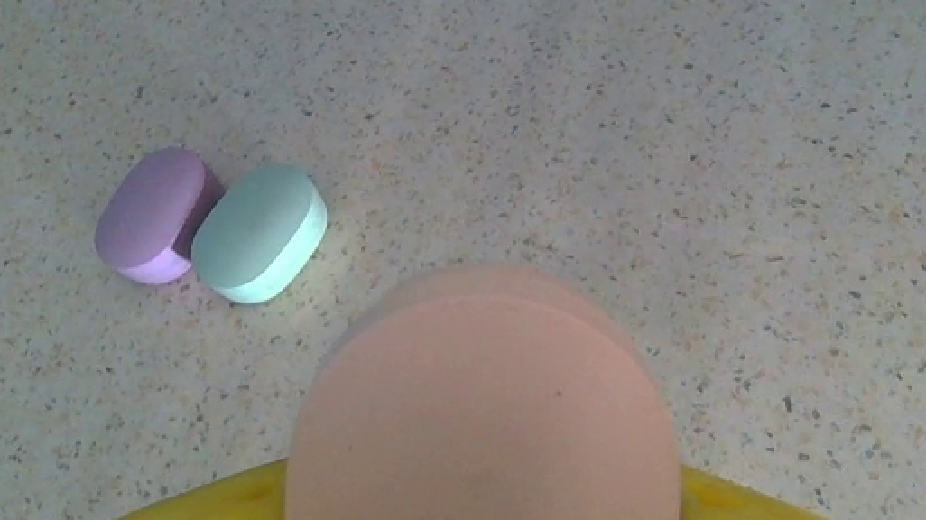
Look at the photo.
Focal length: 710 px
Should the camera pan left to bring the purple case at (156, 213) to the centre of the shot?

Yes.

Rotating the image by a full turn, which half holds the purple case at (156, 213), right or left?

Left.

